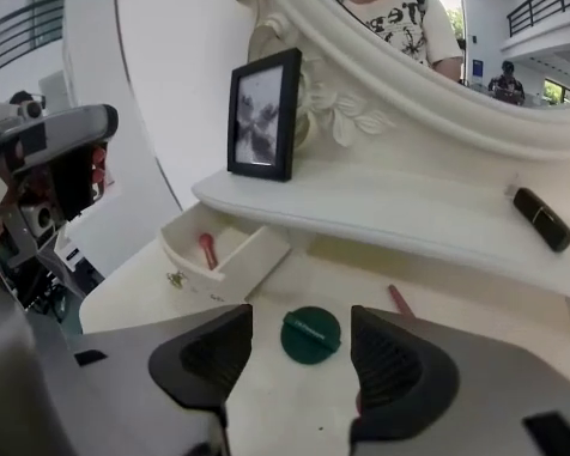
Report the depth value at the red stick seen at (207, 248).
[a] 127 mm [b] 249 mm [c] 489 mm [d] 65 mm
[b] 249 mm

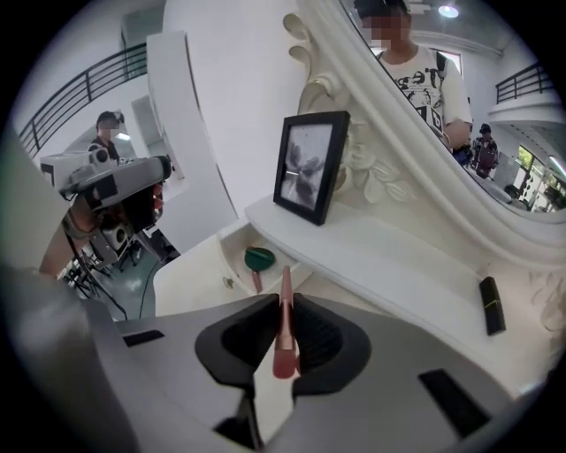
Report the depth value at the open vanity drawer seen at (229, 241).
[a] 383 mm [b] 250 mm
[b] 250 mm

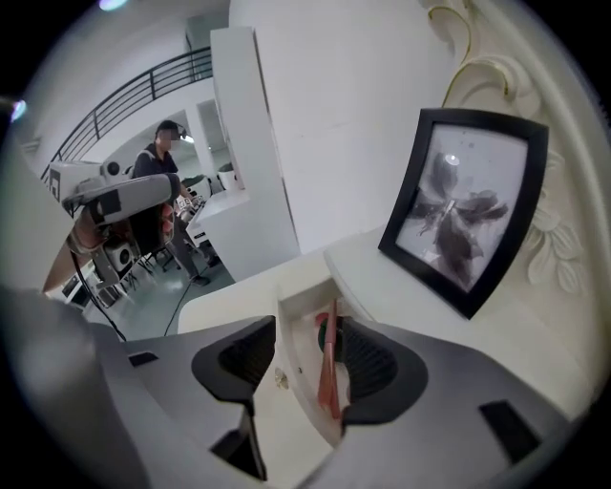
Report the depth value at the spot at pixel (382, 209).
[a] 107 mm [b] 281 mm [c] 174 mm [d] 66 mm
[b] 281 mm

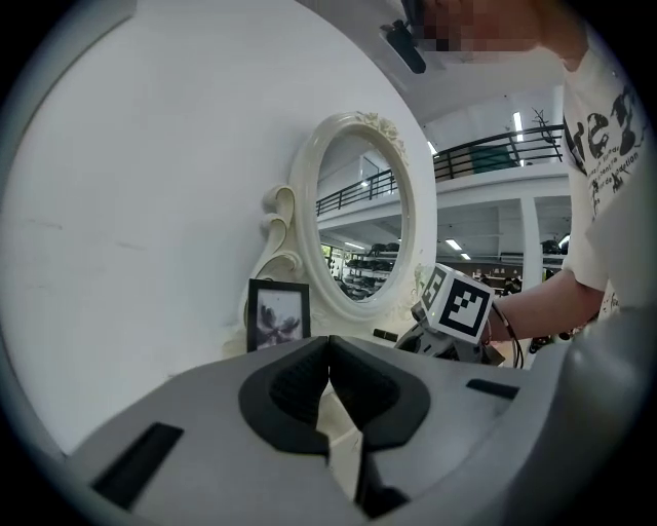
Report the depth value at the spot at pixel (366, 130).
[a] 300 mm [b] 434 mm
[b] 434 mm

